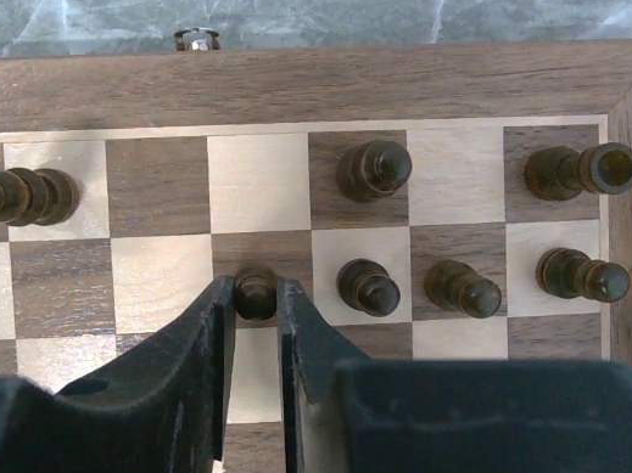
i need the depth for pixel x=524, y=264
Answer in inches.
around 6.8 in
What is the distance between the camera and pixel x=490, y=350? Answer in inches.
around 6.8 in
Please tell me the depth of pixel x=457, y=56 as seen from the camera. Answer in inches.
around 6.5 in
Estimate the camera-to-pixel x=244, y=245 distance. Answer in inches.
around 6.4 in
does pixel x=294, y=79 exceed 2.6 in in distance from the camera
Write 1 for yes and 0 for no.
1
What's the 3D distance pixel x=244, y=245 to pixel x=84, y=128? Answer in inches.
around 2.3 in
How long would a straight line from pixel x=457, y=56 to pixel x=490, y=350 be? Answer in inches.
around 3.7 in
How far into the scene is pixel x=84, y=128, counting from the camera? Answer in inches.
around 6.1 in
